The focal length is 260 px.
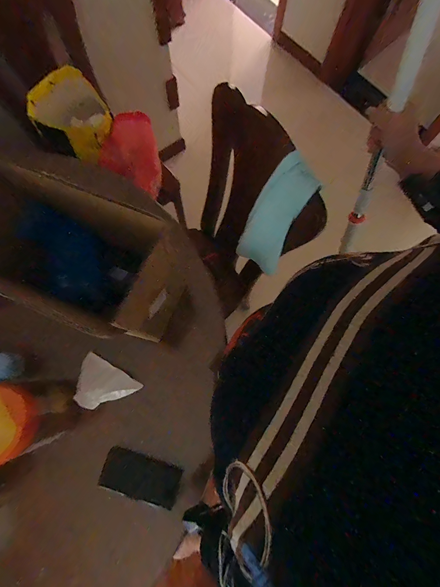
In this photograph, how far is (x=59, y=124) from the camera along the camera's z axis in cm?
87.8

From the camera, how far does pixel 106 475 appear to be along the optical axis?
1.845 ft

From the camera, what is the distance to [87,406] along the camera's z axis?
0.578 meters

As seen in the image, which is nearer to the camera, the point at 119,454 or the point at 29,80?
the point at 119,454

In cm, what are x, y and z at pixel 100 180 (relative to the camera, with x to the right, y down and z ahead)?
(-45.9, -43.2, 99.2)

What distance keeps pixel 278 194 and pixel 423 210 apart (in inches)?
10.66

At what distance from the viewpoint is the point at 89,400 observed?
0.584 m

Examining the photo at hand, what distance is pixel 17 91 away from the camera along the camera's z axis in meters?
0.953

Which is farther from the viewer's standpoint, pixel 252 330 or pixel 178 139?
pixel 178 139

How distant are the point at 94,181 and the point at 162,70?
0.849 m

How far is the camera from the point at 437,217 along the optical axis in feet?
1.324

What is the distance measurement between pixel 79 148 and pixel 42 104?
0.492 feet

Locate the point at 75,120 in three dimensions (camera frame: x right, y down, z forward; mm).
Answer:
(-499, -600, 899)

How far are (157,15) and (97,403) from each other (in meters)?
1.521

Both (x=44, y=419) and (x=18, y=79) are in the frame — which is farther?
(x=18, y=79)

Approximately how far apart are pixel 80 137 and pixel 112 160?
114mm

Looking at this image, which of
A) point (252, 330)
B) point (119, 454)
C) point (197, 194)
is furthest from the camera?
point (197, 194)

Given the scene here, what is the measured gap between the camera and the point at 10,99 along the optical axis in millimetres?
950

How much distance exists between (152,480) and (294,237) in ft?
2.145

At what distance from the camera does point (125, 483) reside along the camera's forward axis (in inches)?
22.23

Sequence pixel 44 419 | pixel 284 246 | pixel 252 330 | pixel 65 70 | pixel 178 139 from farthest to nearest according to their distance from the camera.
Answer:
1. pixel 178 139
2. pixel 65 70
3. pixel 284 246
4. pixel 44 419
5. pixel 252 330

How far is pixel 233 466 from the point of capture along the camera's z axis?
0.759ft

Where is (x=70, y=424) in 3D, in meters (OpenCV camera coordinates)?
(-0.315, 0.277, 0.548)
